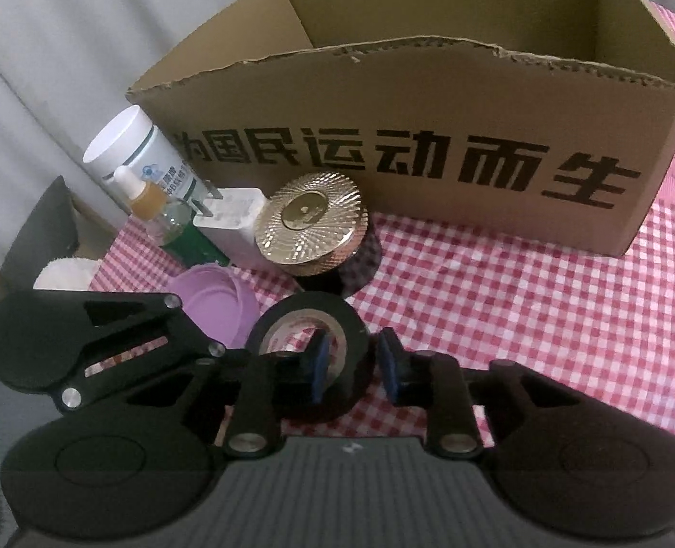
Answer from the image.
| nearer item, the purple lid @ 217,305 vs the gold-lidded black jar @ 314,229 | the gold-lidded black jar |
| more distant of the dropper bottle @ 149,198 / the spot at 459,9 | the spot at 459,9 |
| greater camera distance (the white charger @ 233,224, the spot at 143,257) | the spot at 143,257 |
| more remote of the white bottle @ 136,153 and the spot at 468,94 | the white bottle @ 136,153 |
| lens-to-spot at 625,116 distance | 87 mm |
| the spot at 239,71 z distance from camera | 150 mm |
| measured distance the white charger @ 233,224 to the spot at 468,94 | 134 mm |
